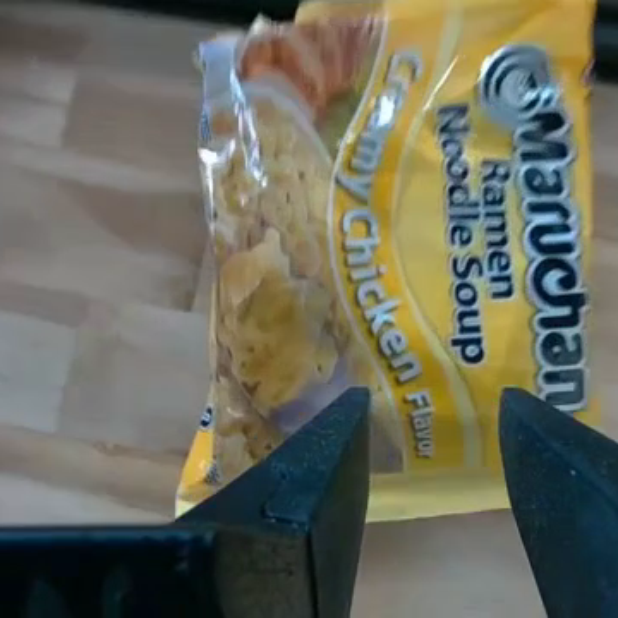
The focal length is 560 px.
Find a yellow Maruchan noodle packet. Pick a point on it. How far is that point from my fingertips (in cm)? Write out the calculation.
Where the fingertips would meet: at (437, 412), depth ≈ 11.0 cm
Yellow Maruchan noodle packet: at (393, 151), depth ≈ 13.2 cm
Forward = object depth - fingertip depth = 13.2 - 11.0 = 2.2 cm
Right of the fingertips ≈ -0.8 cm
Down from the fingertips ≈ -5.8 cm
Total distance = sqrt(forward^2 + right^2 + down^2) = sqrt(2.2^2 + (-0.8)^2 + (-5.8)^2) = 6.3 cm
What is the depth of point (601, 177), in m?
0.181
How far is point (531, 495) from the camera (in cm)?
8.8
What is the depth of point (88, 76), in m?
0.189
